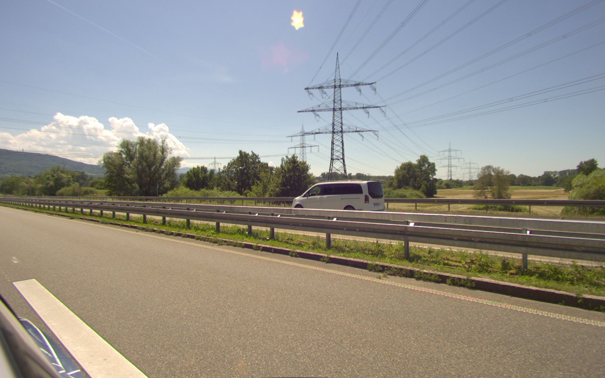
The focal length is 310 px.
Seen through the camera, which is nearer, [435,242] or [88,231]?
[435,242]

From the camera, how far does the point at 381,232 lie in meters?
6.52

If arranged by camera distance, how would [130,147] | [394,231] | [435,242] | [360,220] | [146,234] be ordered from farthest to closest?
[130,147] > [146,234] > [360,220] > [394,231] > [435,242]

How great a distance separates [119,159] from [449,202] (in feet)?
241

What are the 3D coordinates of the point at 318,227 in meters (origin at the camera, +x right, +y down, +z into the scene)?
(0.49, 0.93, 7.53)

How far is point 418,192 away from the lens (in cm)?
1289

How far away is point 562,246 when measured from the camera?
4635mm

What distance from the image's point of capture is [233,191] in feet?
230

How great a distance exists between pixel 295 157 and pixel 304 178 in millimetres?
3218

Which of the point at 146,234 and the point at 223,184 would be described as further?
the point at 223,184

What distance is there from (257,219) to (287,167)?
32252mm

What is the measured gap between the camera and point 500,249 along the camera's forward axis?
16.6 feet

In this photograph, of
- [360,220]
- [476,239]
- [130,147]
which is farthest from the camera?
[130,147]

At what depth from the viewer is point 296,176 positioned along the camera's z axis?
1632 inches

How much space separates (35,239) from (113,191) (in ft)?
252

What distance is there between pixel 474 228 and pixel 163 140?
79394mm

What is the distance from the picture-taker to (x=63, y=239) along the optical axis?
33.5 feet

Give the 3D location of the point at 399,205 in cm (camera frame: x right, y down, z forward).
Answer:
(427, 71, 1323)

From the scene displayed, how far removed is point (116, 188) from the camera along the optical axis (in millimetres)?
70540

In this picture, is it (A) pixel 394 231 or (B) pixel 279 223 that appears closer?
(A) pixel 394 231

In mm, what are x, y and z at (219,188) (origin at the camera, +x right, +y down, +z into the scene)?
(-17937, 152, 72222)

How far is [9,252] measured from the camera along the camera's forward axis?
8.17 metres

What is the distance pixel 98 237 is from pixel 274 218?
6.73m
